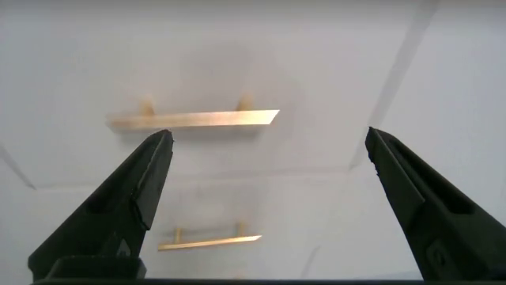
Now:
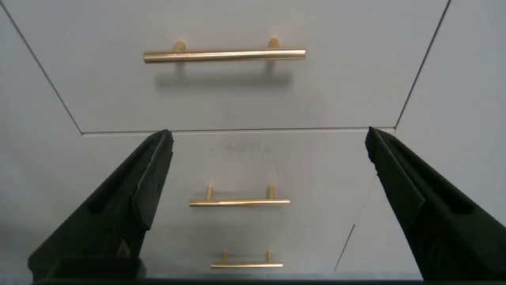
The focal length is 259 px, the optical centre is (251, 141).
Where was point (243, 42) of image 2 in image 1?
[216, 107]
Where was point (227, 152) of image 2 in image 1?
[198, 196]
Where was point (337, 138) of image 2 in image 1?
[299, 179]
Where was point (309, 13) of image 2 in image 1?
[274, 86]
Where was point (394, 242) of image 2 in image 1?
[349, 258]
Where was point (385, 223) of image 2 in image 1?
[341, 244]
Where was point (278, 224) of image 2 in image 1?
[246, 253]
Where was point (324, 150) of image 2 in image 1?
[287, 189]
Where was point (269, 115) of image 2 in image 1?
[239, 164]
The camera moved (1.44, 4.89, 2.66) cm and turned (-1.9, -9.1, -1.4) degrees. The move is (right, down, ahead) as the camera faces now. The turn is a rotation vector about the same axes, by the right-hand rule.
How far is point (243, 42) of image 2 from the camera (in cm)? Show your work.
Same point in image 1: (216, 107)
Lens distortion: small
Without the rotation = (216, 107) rotated by (1.9, 9.1, 1.4) degrees = (258, 98)
Disparity in y = 98 - 42 = 56 px
Pixels from centre = 98 - 141 = -43 px
Depth = (focal length · move down - pixels from centre · move ahead) / disparity = (259 · 4.89 - (-43) · 2.66) / 56 = (1266.51 - (-114.38)) / 56 = 1380.89 / 56 = 24.7 cm
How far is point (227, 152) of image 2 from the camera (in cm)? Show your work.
Same point in image 1: (198, 196)
Lens distortion: small
Without the rotation = (198, 196) rotated by (1.9, 9.1, 1.4) degrees = (239, 185)
Disparity in y = 185 - 152 = 33 px
Pixels from centre = 185 - 141 = 44 px
Depth = (focal length · move down - pixels from centre · move ahead) / disparity = (259 · 4.89 - 44 · 2.66) / 33 = (1266.51 - 117.04) / 33 = 1149.47 / 33 = 34.8 cm
